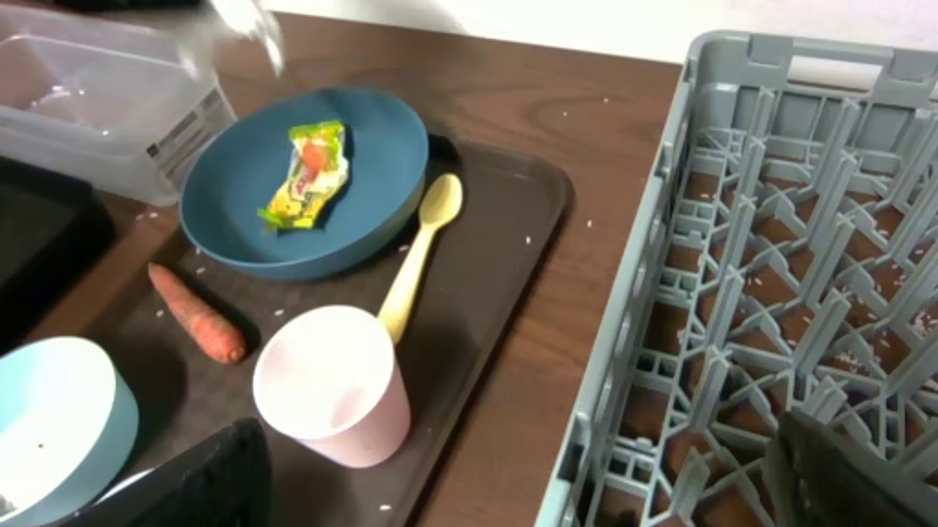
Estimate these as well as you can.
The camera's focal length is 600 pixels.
Q1. To crop away whatever lies beyond the yellow spoon at pixel (x=446, y=195), on the side opposite the carrot at pixel (x=210, y=331), which edge of the image would you trim, right or left?
A1. Right

Q2. If the yellow spoon at pixel (x=446, y=195) were removed, would the number of items to the left of the gripper, from the camera's view, go down?
A2. Yes

Q3. Drag the brown tray at pixel (x=193, y=392) horizontally toward the nearest side edge of the frame. Which of its sides is at the back, left or right?
A3. Right

